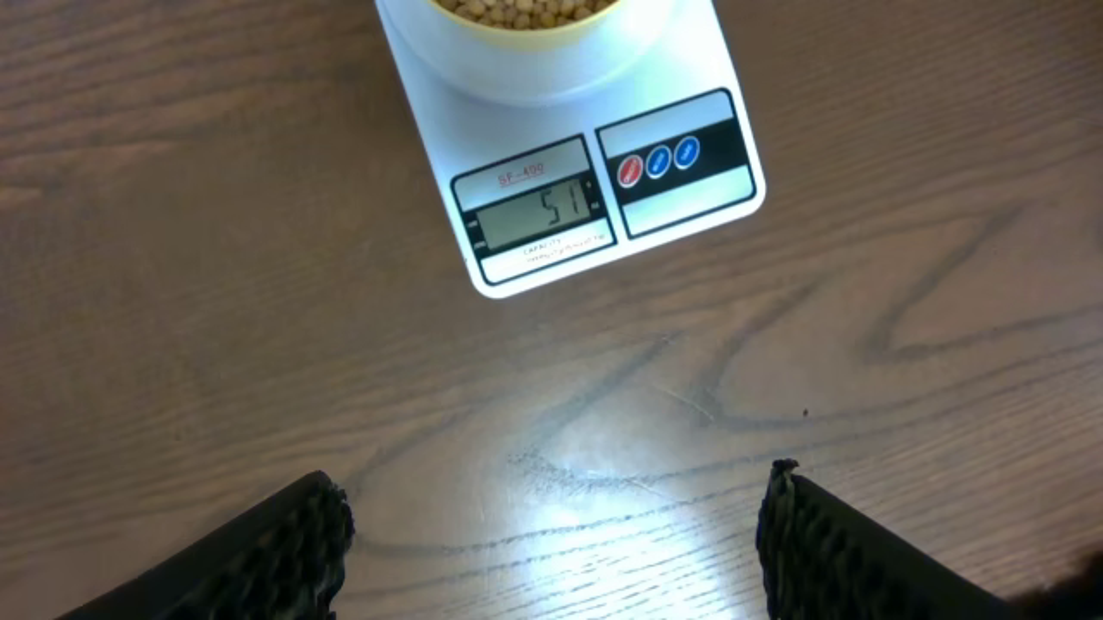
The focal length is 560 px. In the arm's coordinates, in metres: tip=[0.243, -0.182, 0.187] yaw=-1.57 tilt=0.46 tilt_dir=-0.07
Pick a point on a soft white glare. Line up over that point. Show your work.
Soft white glare: pixel (578, 479)
Where the gripper would land: (542, 376)
Offset right in the image ≈ 0.019 m
Offset up in the image ≈ -0.054 m
Image right, in the arm's axes = (cos(yaw), sin(yaw)) = (cos(-1.57), sin(-1.57)) = (0.001, -1.000)
Image up, in the arm's axes = (-sin(yaw), cos(yaw)) = (1.000, 0.001)
Move = offset right * image right + offset up * image up = 0.019 * (0.001, -1.000) + (-0.054) * (1.000, 0.001) = (-0.054, -0.019) m
Goal = tip + move = (0.243, -0.182) + (-0.054, -0.019) = (0.189, -0.201) m
Length of the move = sqrt((-0.054)^2 + (-0.019)^2) = 0.057 m
Lined up before moving (within 0.02 m)? 0.057 >= 0.02, so no
